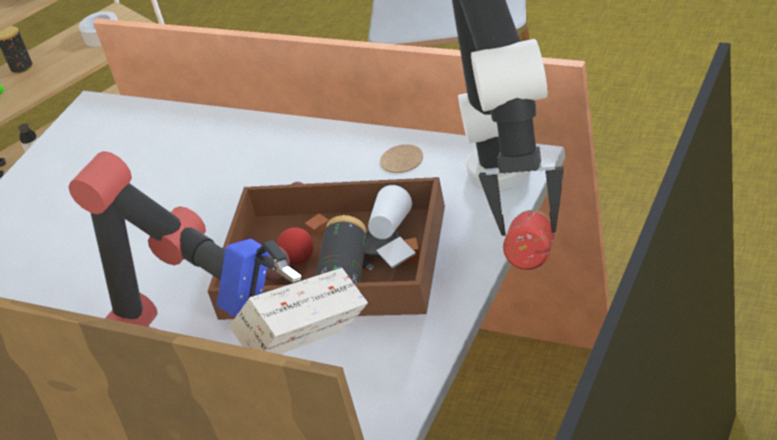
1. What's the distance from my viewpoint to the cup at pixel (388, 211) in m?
2.46 meters
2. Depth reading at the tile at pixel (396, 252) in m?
2.44 meters
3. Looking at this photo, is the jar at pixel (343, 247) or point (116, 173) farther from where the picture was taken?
the jar at pixel (343, 247)
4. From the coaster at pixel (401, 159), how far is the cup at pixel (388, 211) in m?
0.28 meters
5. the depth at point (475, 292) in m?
2.38 meters
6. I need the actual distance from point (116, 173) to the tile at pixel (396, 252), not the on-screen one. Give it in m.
0.59 meters
